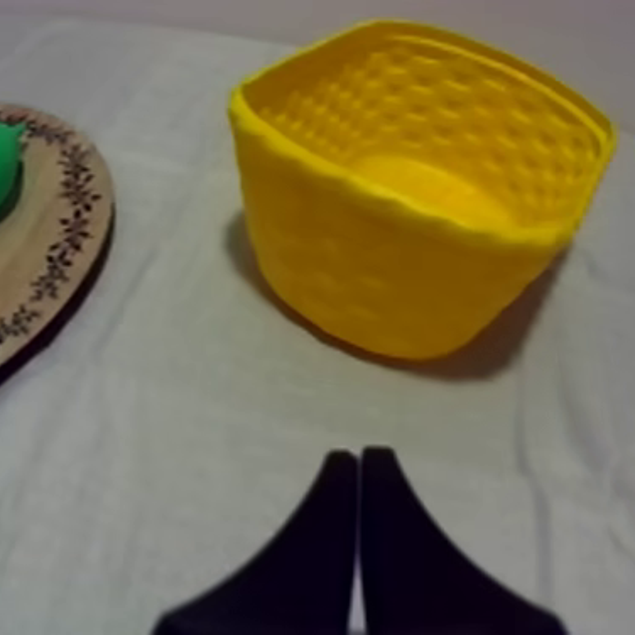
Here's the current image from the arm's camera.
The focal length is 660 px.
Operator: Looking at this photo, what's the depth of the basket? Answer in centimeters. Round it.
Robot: 29 cm
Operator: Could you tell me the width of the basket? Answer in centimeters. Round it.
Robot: 17 cm
